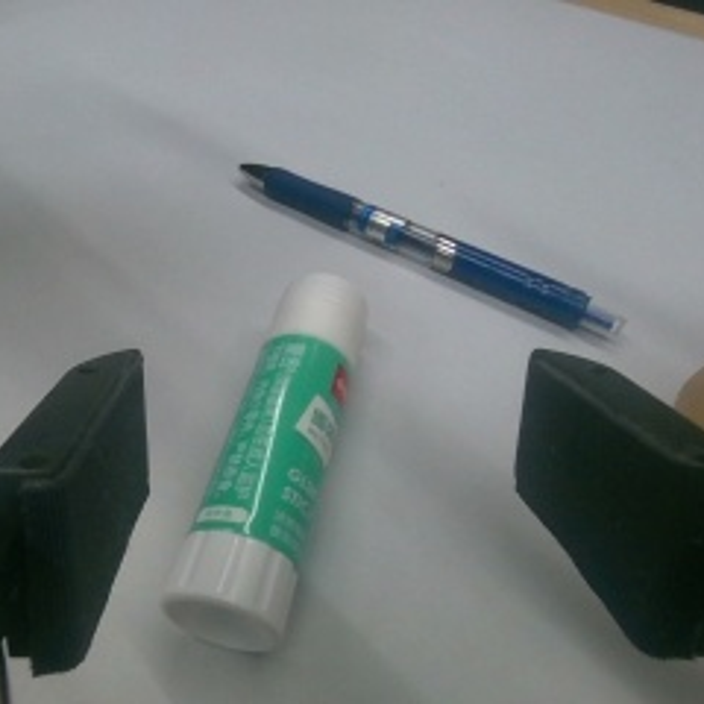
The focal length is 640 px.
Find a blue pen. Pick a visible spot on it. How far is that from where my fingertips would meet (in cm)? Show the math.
Where the fingertips would meet: pixel (315, 389), depth ~ 11.2 cm
Blue pen: pixel (435, 250), depth ~ 21.3 cm
Ahead = object depth - fingertip depth = 21.3 - 11.2 = 10.1 cm
Right of the fingertips ~ 4.8 cm
Down from the fingertips ~ -4.0 cm
Straight-line distance = sqrt(ahead**2 + right**2 + down**2) = sqrt(10.1**2 + 4.8**2 + (-4.0)**2) = 11.9 cm
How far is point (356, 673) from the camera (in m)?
0.131
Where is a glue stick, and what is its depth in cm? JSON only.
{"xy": [274, 456], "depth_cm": 14.0}
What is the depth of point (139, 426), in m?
0.093
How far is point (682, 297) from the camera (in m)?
0.206
